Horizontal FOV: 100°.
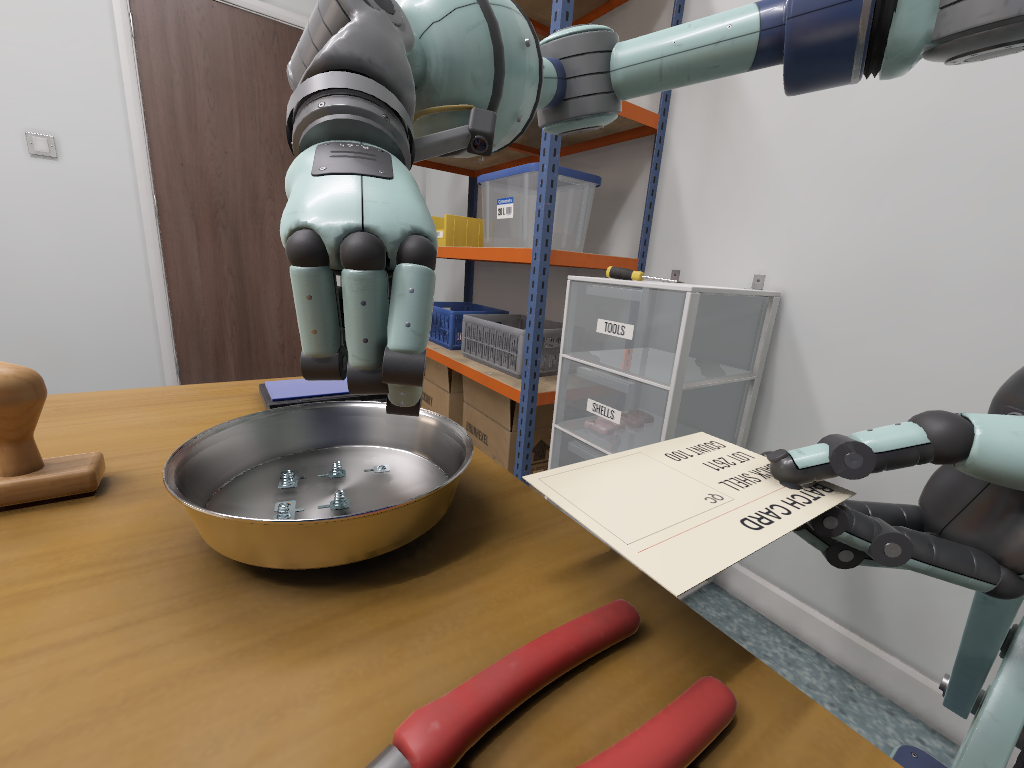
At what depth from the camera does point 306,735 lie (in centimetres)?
13.2

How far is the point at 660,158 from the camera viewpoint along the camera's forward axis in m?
1.362

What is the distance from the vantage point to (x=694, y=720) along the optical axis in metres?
0.132

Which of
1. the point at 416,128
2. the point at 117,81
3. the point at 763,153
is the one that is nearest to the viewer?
the point at 416,128

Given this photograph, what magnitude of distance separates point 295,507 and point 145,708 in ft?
0.324

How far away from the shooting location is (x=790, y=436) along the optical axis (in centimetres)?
112.8

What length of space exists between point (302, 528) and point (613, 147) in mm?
1673

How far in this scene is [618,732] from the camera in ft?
0.458

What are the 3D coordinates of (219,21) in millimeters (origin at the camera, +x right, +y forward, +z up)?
(-1392, 2057, 1726)

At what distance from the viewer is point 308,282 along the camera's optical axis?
16.5 cm

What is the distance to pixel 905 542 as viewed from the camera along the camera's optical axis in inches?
7.08

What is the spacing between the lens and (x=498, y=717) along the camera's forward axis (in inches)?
5.28

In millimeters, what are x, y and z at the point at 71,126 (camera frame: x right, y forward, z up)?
(-1916, 1880, 1120)

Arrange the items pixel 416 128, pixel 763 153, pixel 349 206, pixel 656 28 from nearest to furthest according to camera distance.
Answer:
pixel 349 206
pixel 416 128
pixel 763 153
pixel 656 28

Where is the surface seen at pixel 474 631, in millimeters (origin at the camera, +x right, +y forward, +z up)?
(-15, 174, -100)

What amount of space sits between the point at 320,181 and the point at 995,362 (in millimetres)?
1185

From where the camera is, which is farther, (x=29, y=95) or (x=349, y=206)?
(x=29, y=95)

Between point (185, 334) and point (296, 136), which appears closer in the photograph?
point (296, 136)

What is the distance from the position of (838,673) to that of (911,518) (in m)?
1.205

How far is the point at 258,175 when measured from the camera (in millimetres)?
2293

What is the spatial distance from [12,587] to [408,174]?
244 mm

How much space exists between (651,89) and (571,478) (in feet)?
1.493
